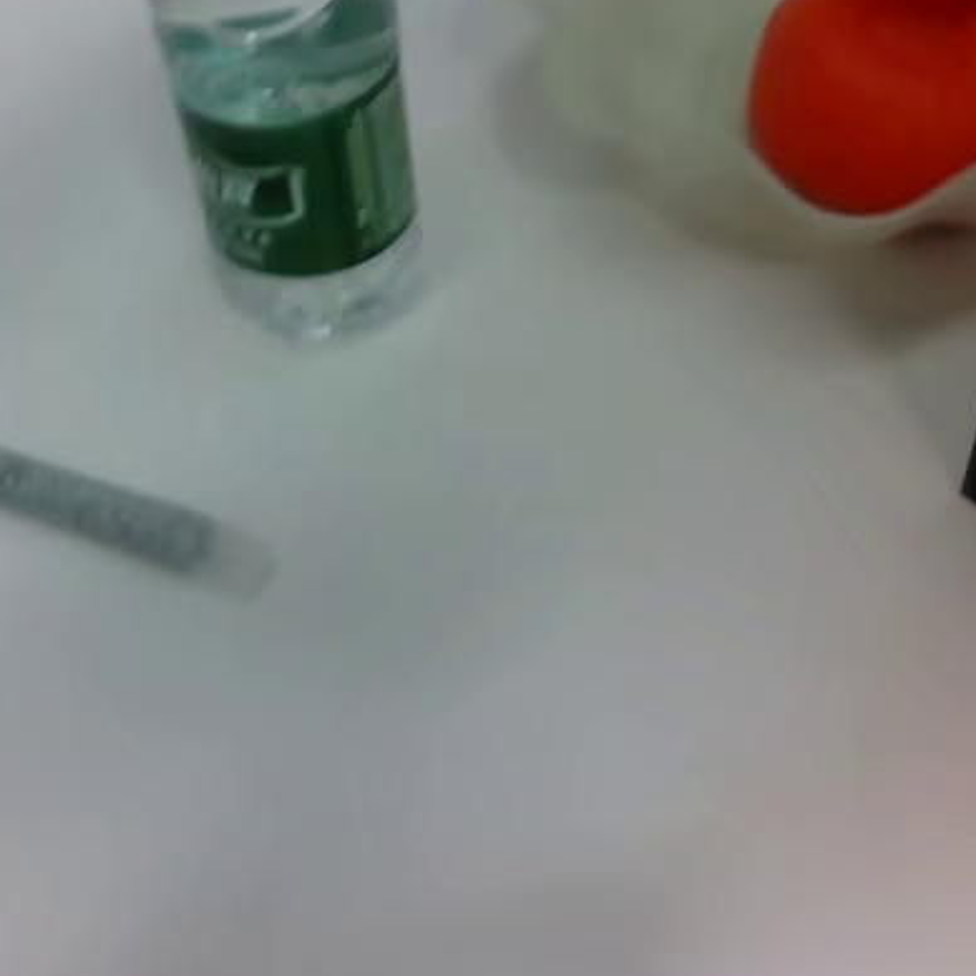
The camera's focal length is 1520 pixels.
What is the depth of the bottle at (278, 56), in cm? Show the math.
Actual size ≈ 5.7 cm
Edges: (168, 75), (399, 37)
Size in the image = sqrt((399 - 168)^2 + (75 - 37)^2) = 234 px
Depth = focal length * actual size / size in the image = 1520 * 5.7 / 234 = 37.0 cm
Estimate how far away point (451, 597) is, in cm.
36.7
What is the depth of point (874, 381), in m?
0.395
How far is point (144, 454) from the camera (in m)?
0.408
